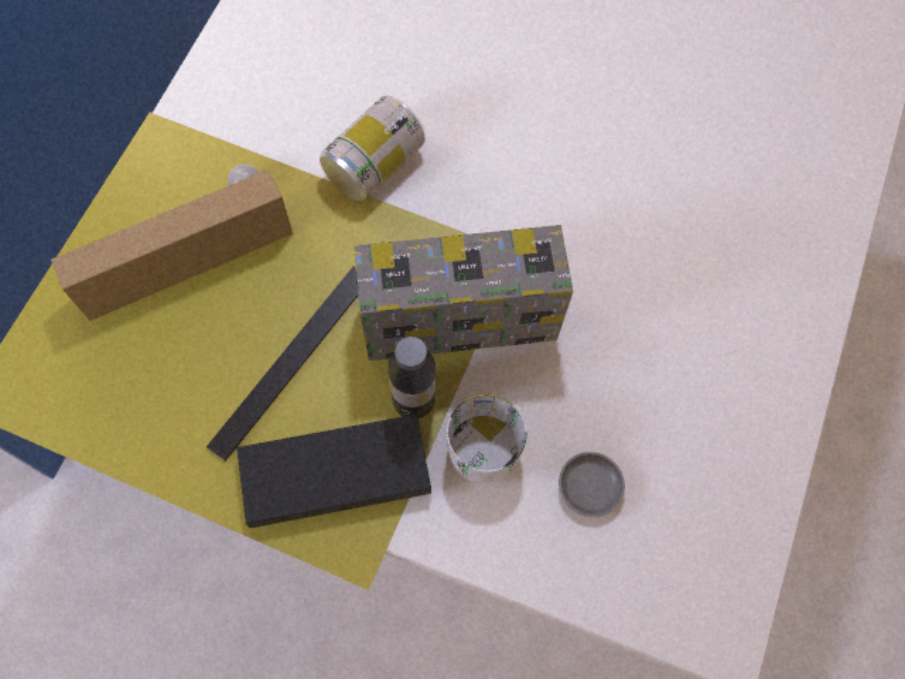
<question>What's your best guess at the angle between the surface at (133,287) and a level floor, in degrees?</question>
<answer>90</answer>
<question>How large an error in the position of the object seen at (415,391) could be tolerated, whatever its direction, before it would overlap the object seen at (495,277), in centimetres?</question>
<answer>2.5</answer>
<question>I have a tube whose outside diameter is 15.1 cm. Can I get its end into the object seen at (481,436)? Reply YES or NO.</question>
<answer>NO</answer>
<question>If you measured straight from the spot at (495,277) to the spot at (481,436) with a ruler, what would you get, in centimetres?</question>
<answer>18.2</answer>
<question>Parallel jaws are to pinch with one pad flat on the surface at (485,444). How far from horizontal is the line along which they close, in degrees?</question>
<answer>90</answer>
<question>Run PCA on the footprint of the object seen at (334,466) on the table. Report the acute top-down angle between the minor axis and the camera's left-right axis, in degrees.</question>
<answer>76</answer>
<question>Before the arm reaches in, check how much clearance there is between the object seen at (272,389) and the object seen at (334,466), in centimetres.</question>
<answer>0.9</answer>
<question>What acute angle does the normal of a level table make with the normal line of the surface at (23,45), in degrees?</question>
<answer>90</answer>
